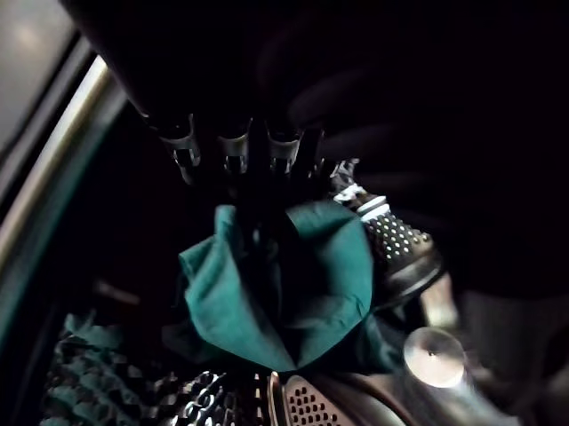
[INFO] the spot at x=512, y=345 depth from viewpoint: 94 millimetres
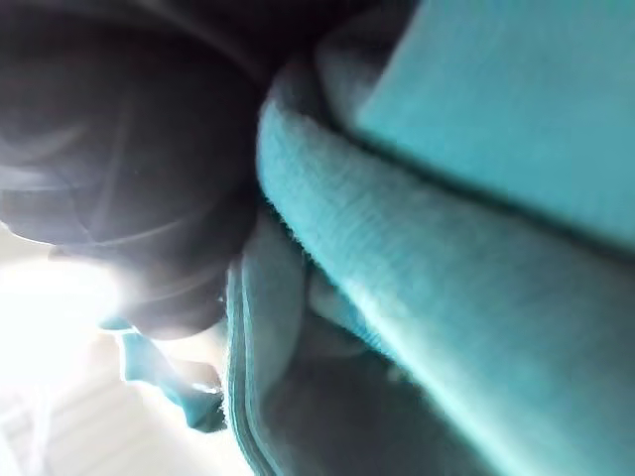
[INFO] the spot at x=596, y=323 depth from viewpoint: 25 millimetres
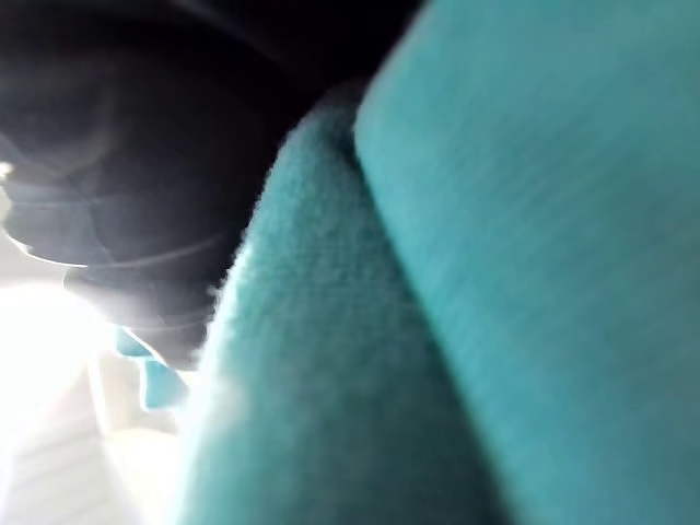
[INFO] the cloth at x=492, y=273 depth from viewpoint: 58 millimetres
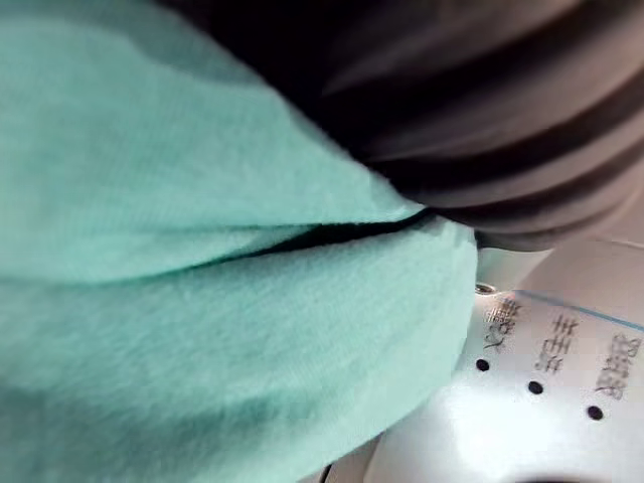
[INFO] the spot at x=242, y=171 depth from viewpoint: 56 millimetres
